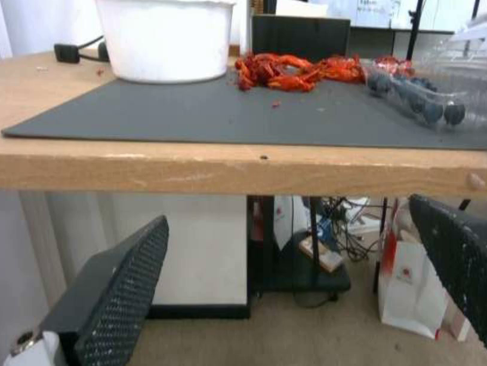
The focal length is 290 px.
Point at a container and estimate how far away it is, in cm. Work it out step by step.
Location: (162, 40)
Endpoints: (103, 34), (228, 46)
Span in pixels = sqrt((228 - 103)^2 + (46 - 34)^2) = 126 px
Real span: about 18.6 cm
Distance = focal length * real span / span in pixels = 290 * 18.6 / 126 = 42.8 cm
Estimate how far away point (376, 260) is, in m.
1.445
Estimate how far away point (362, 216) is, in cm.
176.6
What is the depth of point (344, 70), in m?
0.503
